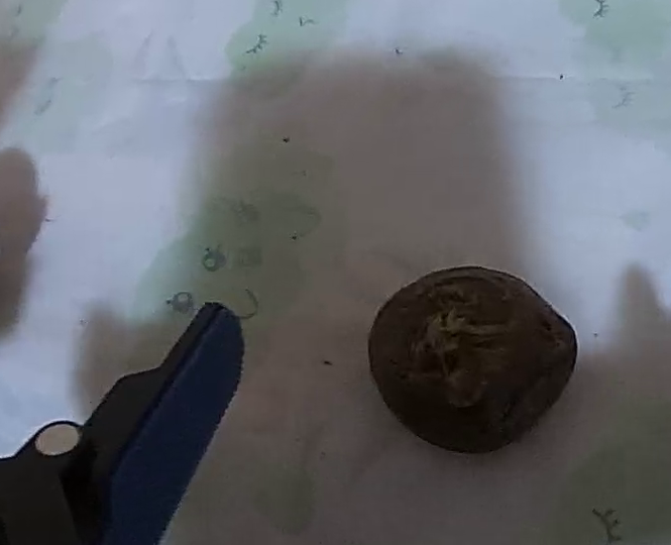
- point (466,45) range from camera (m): 0.19
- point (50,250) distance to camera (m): 0.18
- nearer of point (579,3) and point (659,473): point (659,473)
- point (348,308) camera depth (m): 0.15
